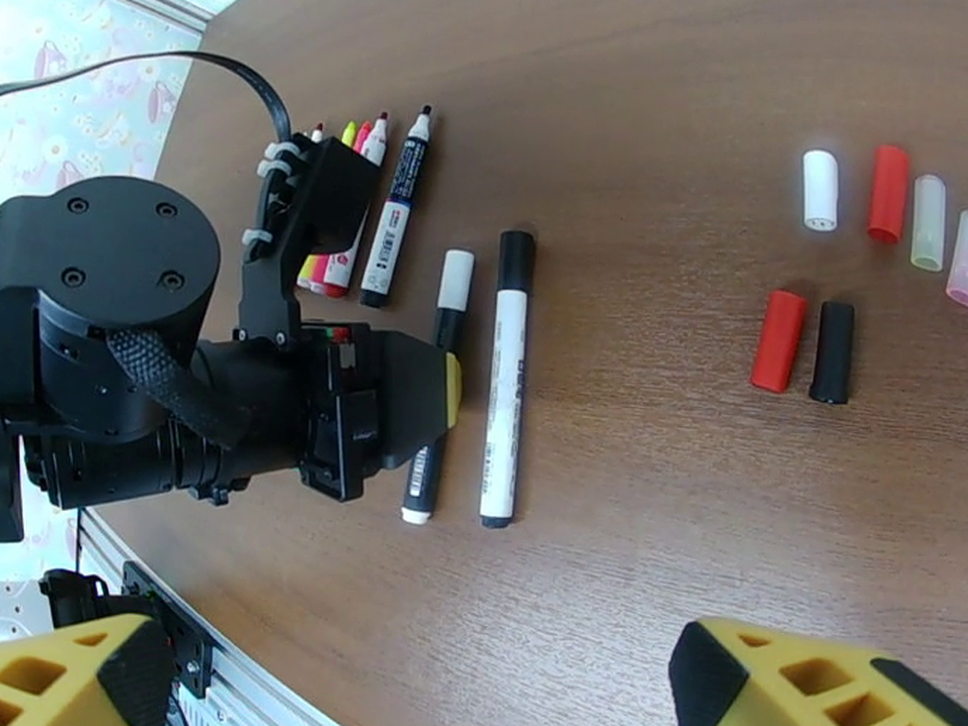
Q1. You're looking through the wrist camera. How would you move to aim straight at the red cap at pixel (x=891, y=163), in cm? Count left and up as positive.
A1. -17.9, +7.4

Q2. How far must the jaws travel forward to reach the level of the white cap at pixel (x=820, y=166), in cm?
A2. 14.9

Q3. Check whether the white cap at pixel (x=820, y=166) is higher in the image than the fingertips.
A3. yes

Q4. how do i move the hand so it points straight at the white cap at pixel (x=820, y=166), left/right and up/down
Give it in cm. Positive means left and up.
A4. -15.4, +6.4

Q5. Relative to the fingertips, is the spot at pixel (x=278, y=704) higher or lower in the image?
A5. lower

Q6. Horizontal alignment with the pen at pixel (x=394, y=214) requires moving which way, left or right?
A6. left

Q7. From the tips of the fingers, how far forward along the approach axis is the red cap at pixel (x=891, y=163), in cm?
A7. 12.9

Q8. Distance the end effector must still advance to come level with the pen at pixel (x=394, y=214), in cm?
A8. 28.8

